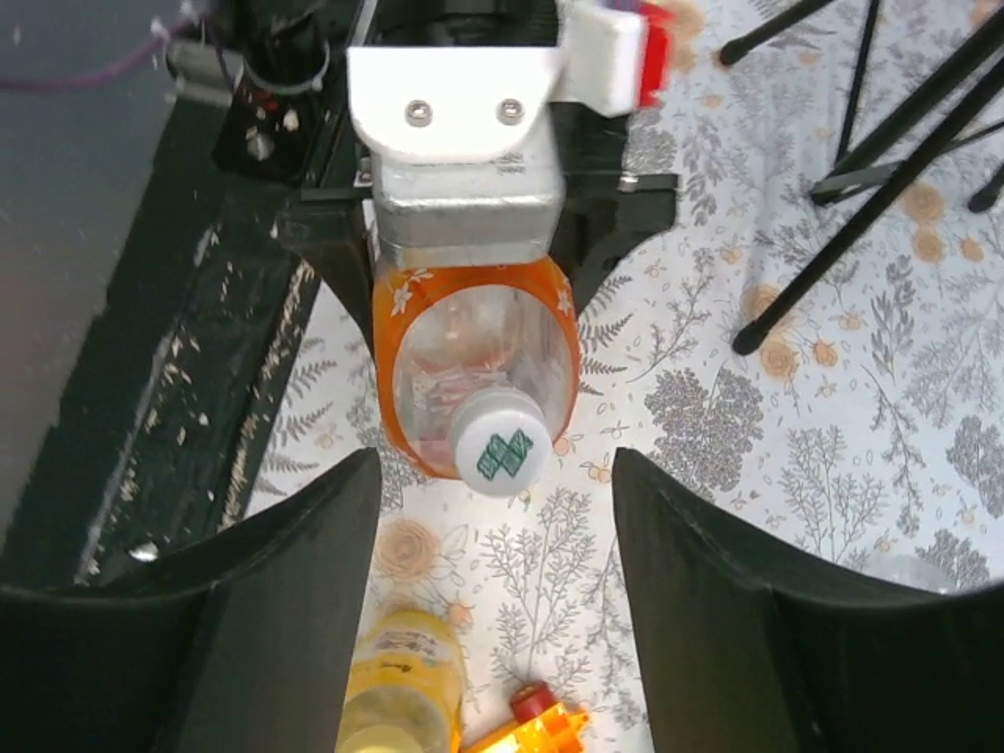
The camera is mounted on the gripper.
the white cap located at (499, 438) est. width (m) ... 0.03
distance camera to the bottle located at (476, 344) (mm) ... 214
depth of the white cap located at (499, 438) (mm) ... 176
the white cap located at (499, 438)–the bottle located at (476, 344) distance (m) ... 0.05
